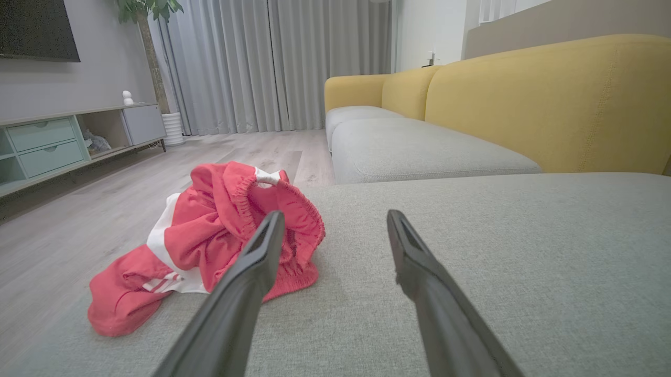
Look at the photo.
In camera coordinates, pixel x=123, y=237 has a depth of 111 centimeters.
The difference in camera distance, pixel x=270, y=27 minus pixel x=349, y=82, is 50 centimeters.
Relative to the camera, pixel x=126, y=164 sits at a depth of 233 centimeters.
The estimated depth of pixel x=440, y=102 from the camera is 146 centimeters.
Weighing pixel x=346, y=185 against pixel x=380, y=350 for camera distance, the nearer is pixel x=380, y=350.
